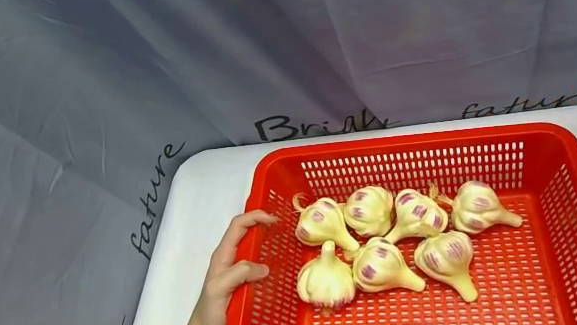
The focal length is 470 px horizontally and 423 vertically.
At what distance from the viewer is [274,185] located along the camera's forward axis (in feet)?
1.830

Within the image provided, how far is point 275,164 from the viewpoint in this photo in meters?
0.545

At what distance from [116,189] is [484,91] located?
0.482m

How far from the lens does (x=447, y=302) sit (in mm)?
504

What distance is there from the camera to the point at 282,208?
0.569m

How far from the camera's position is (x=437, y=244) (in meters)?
0.480

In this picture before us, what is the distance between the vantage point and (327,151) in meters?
0.541

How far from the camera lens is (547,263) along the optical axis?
48.5 centimetres

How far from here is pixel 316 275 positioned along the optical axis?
50.6cm

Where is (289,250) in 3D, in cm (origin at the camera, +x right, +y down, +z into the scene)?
(0.3, 10.9, 55.6)

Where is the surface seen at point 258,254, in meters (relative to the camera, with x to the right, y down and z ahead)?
(-0.029, 0.102, 0.506)

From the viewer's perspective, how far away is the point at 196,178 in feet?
2.377

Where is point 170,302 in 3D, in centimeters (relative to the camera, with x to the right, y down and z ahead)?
(-13.9, 18.5, 62.7)

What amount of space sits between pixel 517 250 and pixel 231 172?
0.403 metres

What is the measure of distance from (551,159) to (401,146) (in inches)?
6.27
